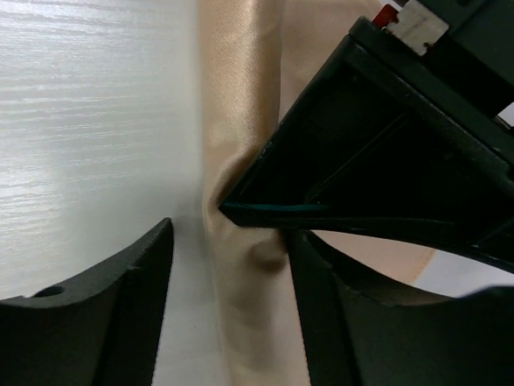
<question>Robot, how far are your fingertips from the cloth @ x=274, y=22? Say it as you would aloud.</question>
<answer>Nine centimetres.</answer>
